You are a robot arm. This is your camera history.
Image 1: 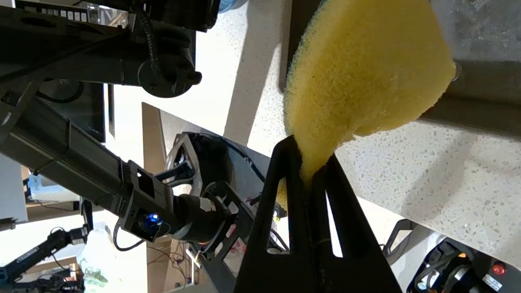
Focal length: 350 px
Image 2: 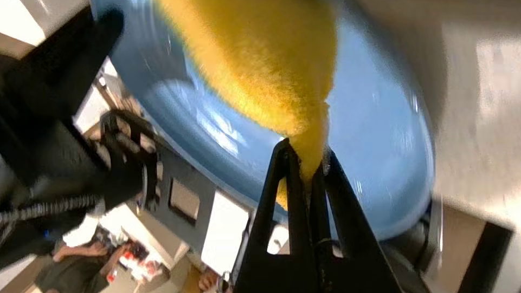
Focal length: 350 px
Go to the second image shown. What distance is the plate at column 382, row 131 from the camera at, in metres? 0.165 meters
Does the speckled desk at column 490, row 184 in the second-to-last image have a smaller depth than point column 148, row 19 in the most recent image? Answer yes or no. no
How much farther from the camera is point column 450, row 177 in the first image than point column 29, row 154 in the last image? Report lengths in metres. 0.126 meters
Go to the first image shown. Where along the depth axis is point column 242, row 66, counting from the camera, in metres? 0.587 meters
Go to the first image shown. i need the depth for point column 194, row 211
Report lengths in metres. 0.626 meters
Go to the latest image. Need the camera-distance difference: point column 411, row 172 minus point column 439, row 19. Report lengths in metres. 0.042 meters
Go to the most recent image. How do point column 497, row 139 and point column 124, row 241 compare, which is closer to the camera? point column 497, row 139
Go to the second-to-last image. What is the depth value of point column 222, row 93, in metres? 0.651 meters
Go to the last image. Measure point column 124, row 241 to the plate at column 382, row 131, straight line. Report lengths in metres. 1.742 meters
